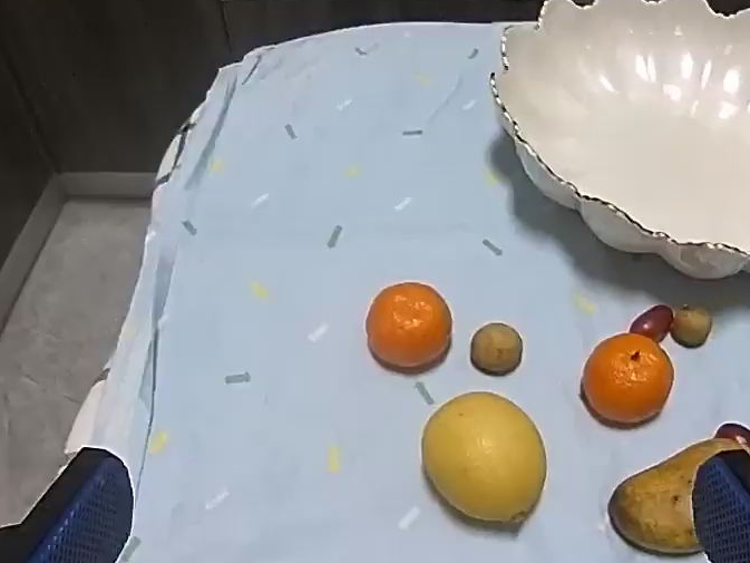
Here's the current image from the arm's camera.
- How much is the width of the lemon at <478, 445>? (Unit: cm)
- 5.5cm
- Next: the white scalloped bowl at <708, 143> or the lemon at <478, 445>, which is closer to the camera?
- the lemon
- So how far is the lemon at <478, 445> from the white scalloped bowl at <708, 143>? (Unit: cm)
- 32.0cm
